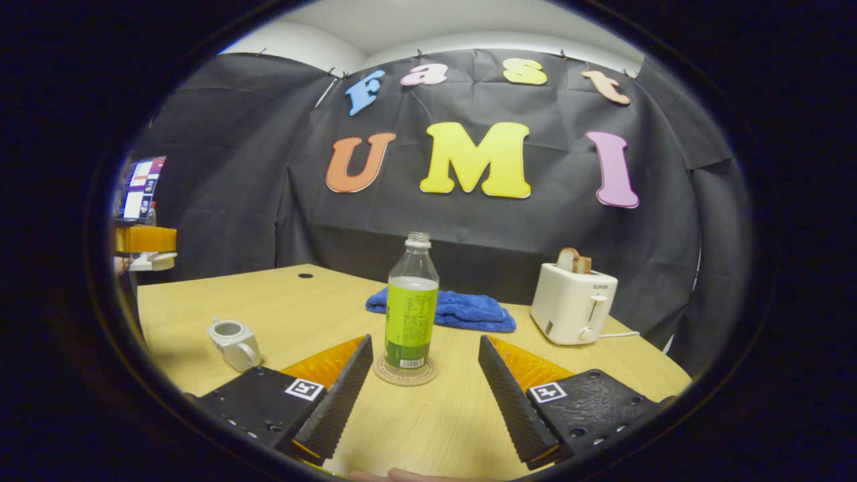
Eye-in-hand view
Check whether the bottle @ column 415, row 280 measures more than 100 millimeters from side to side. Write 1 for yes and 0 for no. 0
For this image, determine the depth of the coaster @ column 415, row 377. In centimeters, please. 23.2 centimeters
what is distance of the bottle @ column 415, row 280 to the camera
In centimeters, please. 22.2 centimeters
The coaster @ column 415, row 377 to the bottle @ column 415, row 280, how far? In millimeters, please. 155 millimeters
